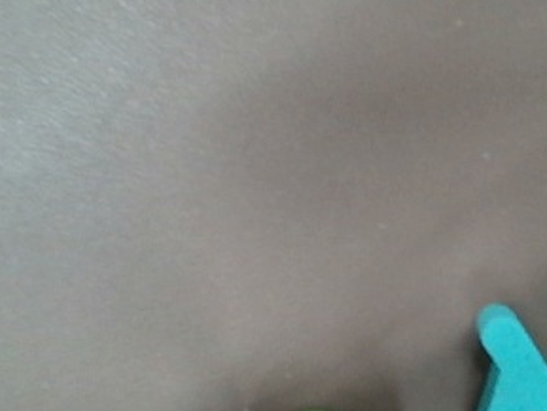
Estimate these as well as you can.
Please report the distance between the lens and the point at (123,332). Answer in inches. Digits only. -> 6.4
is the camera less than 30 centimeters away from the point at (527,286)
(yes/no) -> yes
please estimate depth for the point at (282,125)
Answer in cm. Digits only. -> 14.9
